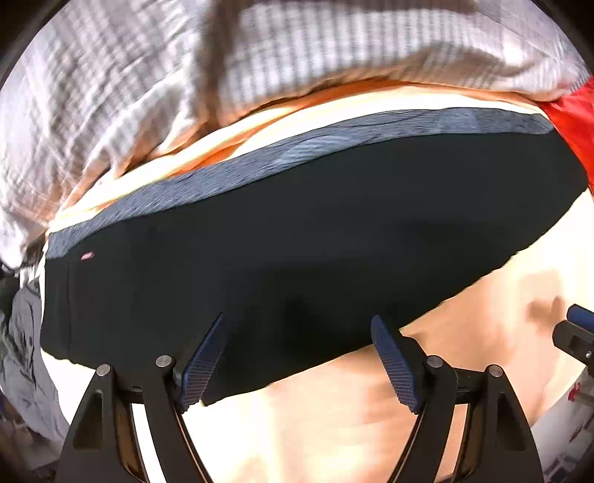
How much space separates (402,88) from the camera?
17.7 cm

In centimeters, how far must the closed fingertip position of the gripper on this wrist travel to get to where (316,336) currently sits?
3.3

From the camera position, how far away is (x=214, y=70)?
14.0cm

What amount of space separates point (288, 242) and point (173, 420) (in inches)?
5.31

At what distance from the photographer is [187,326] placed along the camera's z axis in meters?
0.157

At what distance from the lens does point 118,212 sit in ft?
0.624

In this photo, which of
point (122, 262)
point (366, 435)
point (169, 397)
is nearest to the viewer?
point (169, 397)

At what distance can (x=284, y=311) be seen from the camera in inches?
6.08

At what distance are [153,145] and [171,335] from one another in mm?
192

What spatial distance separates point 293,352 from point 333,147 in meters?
0.160

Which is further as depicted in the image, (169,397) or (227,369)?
(227,369)

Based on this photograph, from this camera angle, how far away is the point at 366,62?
14.9 cm

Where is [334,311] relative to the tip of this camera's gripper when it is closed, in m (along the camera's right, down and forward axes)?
(0.025, 0.005, 0.019)

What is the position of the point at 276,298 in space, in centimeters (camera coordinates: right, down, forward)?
(-1.4, 3.3, 15.6)

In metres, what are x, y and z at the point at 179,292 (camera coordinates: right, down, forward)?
(-0.096, 0.033, 0.166)

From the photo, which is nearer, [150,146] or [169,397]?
[169,397]

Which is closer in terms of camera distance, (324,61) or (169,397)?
(169,397)

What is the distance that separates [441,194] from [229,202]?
0.173m

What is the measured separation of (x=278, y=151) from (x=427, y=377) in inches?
7.14

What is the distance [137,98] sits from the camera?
0.131 metres

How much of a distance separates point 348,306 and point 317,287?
24mm

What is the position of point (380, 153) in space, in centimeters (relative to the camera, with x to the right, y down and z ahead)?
(6.8, -8.1, 16.7)

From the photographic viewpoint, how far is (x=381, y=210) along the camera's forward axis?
15.8 cm

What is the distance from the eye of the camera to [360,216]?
159mm

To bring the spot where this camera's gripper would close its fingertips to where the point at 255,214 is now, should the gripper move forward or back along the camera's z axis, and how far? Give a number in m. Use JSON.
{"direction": "forward", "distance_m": 0.043}

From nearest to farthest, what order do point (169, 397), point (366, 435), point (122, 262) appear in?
point (169, 397) → point (366, 435) → point (122, 262)

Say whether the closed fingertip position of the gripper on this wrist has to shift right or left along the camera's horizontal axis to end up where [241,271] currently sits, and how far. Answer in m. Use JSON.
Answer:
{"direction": "left", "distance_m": 0.040}
